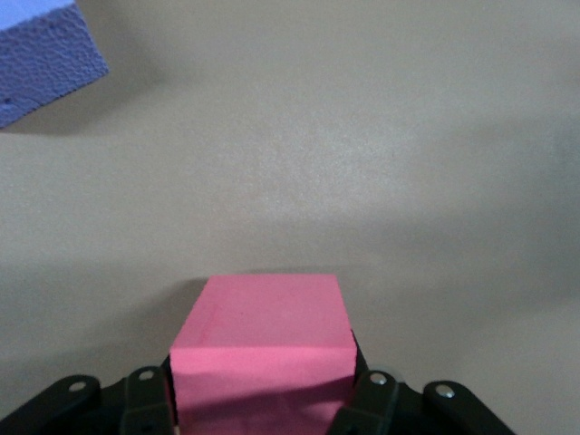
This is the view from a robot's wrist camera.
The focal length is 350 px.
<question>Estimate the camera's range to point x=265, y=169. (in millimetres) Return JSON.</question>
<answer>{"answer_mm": 202}</answer>
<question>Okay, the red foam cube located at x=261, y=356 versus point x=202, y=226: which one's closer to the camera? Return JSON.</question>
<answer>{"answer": "red foam cube located at x=261, y=356"}</answer>
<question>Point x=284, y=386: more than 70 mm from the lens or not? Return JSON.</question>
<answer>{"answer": true}</answer>
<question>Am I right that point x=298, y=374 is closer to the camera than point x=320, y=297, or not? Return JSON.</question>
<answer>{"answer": true}</answer>
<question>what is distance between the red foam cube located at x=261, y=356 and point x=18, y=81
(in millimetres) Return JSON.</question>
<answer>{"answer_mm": 147}</answer>
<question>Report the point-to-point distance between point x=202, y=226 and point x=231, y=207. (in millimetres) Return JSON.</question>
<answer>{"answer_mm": 19}</answer>
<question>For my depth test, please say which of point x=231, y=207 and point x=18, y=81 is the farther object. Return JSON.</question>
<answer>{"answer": "point x=231, y=207"}</answer>
